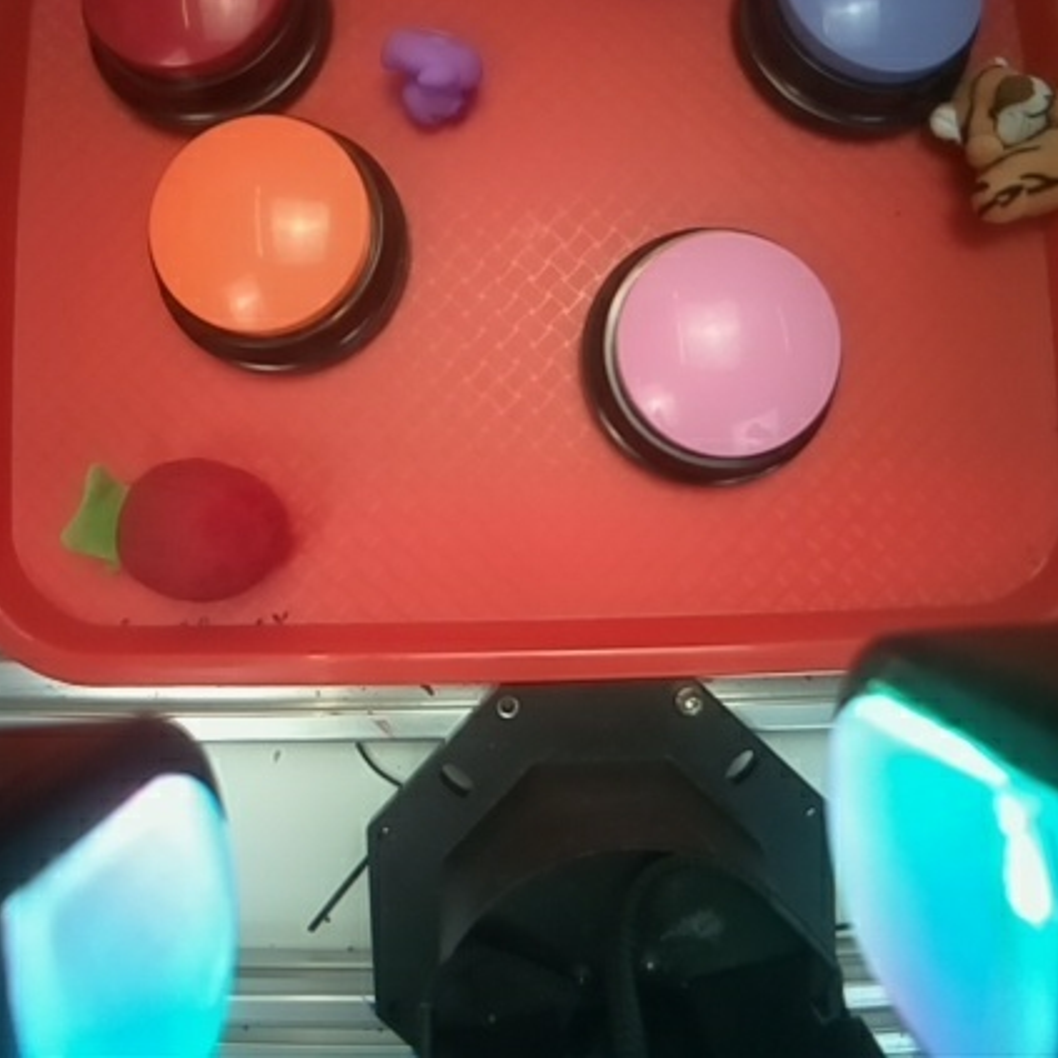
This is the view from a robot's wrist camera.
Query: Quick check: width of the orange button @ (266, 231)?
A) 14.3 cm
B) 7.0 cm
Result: B
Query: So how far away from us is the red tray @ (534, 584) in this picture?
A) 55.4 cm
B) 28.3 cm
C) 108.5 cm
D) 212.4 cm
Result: B
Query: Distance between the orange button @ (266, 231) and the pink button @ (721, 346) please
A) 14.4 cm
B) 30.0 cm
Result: A
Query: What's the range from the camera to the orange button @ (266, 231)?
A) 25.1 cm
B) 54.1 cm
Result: A
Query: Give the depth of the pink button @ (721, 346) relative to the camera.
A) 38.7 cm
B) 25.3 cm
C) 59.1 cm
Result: B
